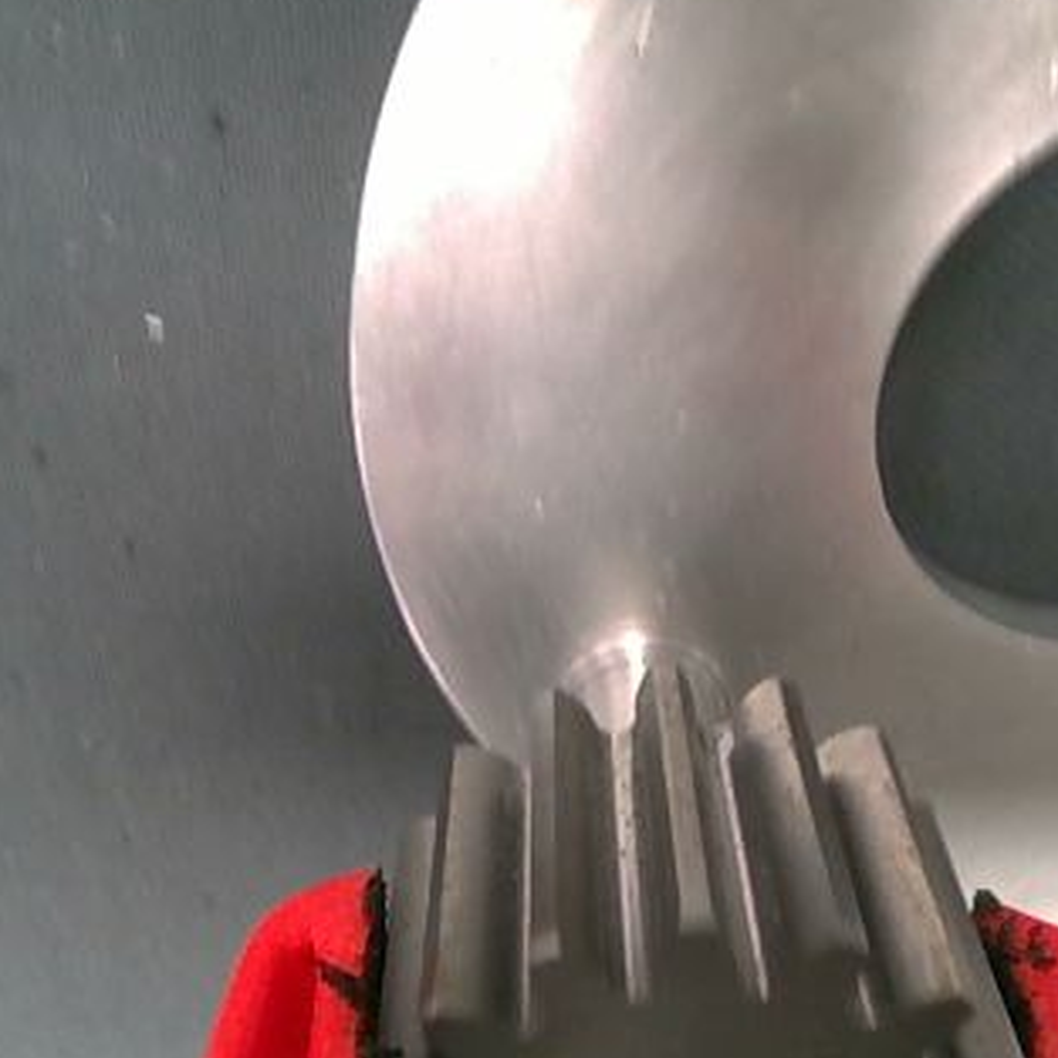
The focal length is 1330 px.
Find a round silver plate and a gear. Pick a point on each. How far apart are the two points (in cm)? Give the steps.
Round silver plate: at (738, 42), depth ≈ 9.8 cm
Gear: at (701, 1036), depth ≈ 7.7 cm
Offset in the image plane ≈ 6.7 cm
Depth offset = 9.8 - 7.7 = 2.1 cm
Straight-line distance = √(offset in the image plane² + depth offset²) = √(6.7² + 2.1²) = 7.0 cm
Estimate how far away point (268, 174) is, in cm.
10.6
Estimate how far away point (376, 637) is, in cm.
12.9
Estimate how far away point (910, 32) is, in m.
0.10
